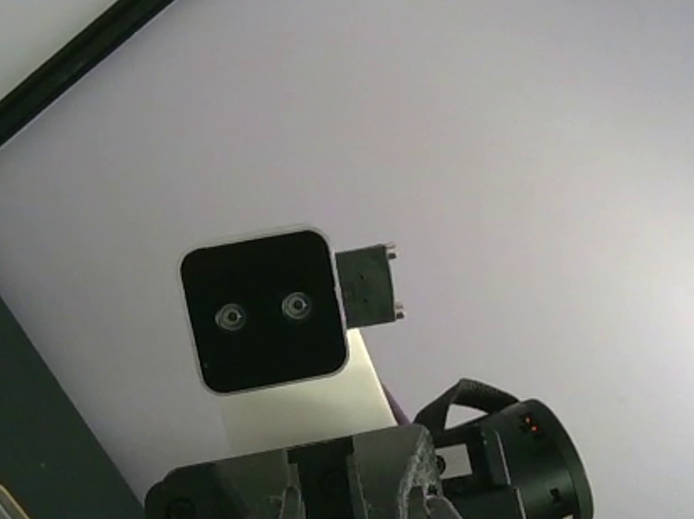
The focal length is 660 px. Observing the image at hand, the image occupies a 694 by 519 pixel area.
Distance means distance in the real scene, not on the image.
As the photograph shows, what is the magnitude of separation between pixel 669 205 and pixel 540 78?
207mm

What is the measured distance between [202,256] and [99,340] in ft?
2.26

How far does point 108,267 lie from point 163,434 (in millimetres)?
215

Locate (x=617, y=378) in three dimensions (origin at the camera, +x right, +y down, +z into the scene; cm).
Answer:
(30.8, 13.6, 73.8)

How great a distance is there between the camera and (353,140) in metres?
0.79

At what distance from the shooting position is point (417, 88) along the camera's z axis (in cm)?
78.6

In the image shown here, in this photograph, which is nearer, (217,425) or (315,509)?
(315,509)

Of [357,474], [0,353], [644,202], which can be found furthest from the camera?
[644,202]

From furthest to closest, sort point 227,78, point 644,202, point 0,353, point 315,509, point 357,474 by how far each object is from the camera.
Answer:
point 227,78 → point 644,202 → point 0,353 → point 315,509 → point 357,474

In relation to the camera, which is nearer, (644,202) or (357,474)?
(357,474)

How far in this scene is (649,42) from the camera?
0.76 meters

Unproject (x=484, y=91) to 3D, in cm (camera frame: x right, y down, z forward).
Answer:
(16.0, -19.4, 77.8)

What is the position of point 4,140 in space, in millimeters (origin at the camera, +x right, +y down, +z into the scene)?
(-431, -149, 838)

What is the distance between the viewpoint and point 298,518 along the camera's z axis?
8.6 centimetres

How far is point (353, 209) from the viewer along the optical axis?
30.88 inches

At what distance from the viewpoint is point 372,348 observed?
77.0cm

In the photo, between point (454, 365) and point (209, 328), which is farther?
point (454, 365)

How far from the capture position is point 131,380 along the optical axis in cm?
79.9

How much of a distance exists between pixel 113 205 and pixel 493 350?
1.615ft

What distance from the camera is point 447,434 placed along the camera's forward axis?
196 mm

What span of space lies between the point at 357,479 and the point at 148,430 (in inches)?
28.31

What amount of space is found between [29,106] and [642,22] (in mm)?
736

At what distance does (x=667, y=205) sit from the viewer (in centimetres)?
74.8
